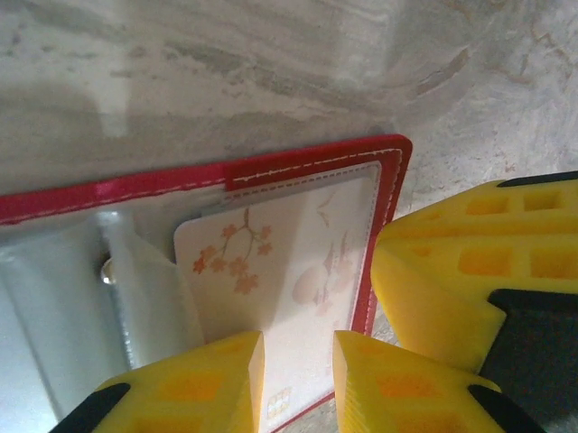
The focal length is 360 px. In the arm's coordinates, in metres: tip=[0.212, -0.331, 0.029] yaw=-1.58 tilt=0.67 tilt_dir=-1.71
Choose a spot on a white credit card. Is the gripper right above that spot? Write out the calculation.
White credit card: at (289, 271)
Where the gripper would land: (281, 332)
Error right in the image ≈ 0.004 m
Error up in the image ≈ 0.020 m
Image right, in the arm's axes = (cos(yaw), sin(yaw)) = (cos(-1.58), sin(-1.58)) = (-0.009, -1.000)
Image up, in the arm's axes = (-sin(yaw), cos(yaw)) = (1.000, -0.009)
Move = error right * image right + error up * image up = 0.004 * (-0.009, -1.000) + 0.020 * (1.000, -0.009) = (0.020, -0.004) m
New position = tip + move = (0.212, -0.331) + (0.020, -0.004) = (0.232, -0.335) m
Length of the move = sqrt(0.020^2 + (-0.004)^2) = 0.02040 m
Lined up (within 0.02 m)? 0.02040 >= 0.02, so no
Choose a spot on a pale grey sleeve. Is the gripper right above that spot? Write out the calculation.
Pale grey sleeve: at (54, 299)
Where the gripper would land: (281, 332)
Error right in the image ≈ -0.043 m
Error up in the image ≈ 0.036 m
Image right, in the arm's axes = (cos(yaw), sin(yaw)) = (cos(-1.58), sin(-1.58)) = (-0.009, -1.000)
Image up, in the arm's axes = (-sin(yaw), cos(yaw)) = (1.000, -0.009)
Move = error right * image right + error up * image up = -0.043 * (-0.009, -1.000) + 0.036 * (1.000, -0.009) = (0.036, 0.043) m
New position = tip + move = (0.212, -0.331) + (0.036, 0.043) = (0.248, -0.288) m
Length of the move = sqrt(0.036^2 + 0.043^2) = 0.056 m
Lined up (within 0.02 m)? 0.056 >= 0.02, so no
